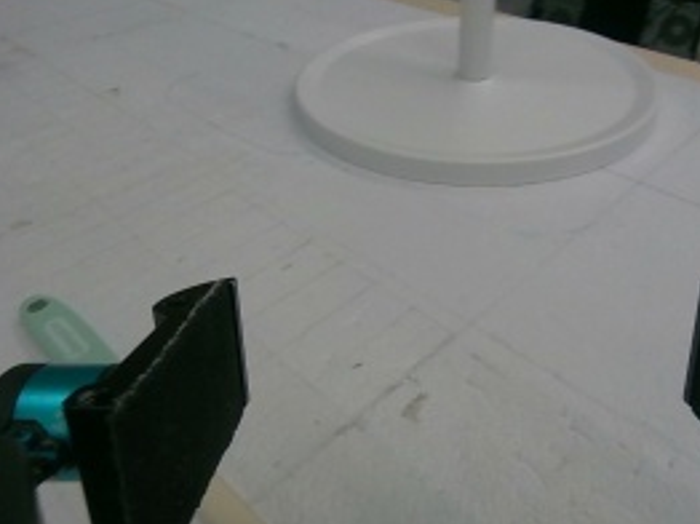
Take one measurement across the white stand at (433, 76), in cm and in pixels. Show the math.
True span ≈ 20.1 cm
Endpoints: (303, 76), (650, 76)
Span in the image = 650 - 303 = 347 px
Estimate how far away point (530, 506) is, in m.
0.15
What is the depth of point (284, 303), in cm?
21.2
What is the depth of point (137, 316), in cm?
20.8
